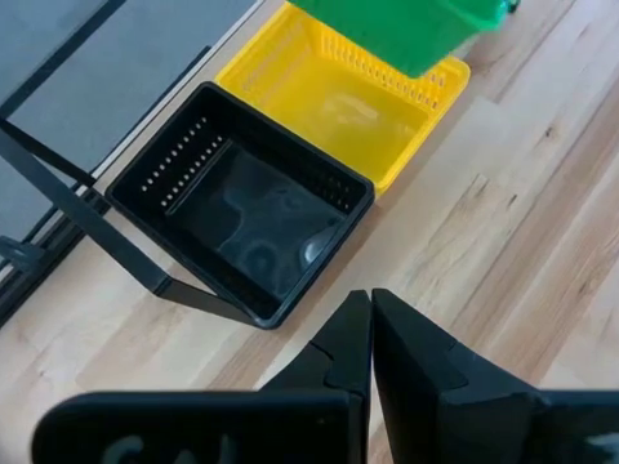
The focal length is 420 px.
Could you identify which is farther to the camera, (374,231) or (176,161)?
(374,231)

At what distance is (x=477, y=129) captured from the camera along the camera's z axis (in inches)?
15.22

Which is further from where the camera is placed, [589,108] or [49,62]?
[49,62]

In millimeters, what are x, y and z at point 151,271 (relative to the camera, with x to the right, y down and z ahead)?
(-74, 18, 198)

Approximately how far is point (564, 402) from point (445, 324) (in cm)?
32.3

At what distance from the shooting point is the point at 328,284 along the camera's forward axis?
36.5 centimetres

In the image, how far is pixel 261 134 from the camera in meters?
0.32

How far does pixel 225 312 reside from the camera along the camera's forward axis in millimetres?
265

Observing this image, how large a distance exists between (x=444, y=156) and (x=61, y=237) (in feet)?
1.22

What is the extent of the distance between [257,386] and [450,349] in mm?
306

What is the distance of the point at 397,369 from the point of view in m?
0.08

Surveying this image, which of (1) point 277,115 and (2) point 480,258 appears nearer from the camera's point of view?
(2) point 480,258

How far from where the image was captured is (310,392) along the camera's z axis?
0.117ft

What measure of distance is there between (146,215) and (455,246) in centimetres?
25.2

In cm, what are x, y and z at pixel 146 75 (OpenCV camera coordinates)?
(-61.2, -58.8, 159.6)

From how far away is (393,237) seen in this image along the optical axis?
36.8cm

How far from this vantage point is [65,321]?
1.295 ft

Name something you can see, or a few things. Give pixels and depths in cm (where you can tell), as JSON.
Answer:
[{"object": "black basket", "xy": [241, 219], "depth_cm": 36.2}, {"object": "yellow basket", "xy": [344, 108], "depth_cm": 39.1}, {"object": "green basket", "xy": [409, 30]}]
